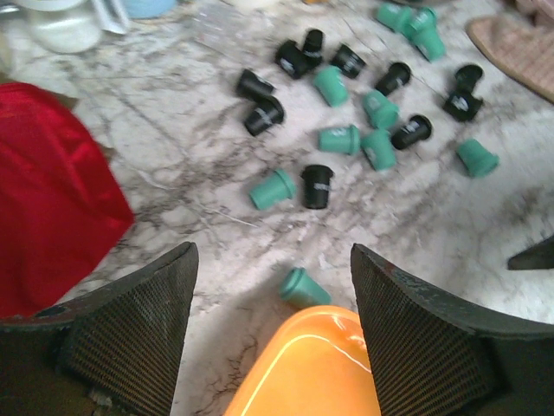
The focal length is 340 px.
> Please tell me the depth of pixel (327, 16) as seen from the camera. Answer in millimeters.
About 501 millimeters
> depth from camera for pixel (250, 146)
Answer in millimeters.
About 390 millimeters
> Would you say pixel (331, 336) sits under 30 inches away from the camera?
Yes
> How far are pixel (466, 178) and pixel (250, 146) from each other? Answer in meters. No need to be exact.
About 0.27 meters
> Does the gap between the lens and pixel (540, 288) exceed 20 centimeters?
Yes
